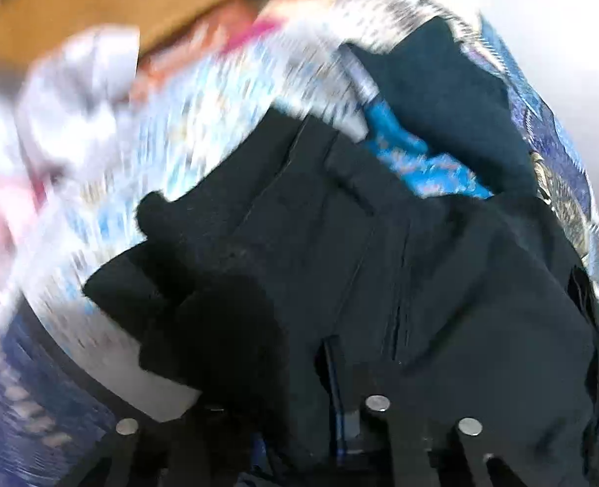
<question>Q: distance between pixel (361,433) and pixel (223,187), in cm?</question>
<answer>~11.7 cm</answer>
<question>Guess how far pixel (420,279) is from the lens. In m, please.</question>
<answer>Close to 0.144 m.</answer>
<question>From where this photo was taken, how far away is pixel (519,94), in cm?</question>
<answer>Close to 47.0 cm.</answer>
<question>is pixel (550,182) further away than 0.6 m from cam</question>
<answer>No</answer>
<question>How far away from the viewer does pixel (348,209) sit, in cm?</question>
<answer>Its depth is about 15.2 cm.</answer>
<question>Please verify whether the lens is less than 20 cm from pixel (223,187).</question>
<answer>Yes</answer>
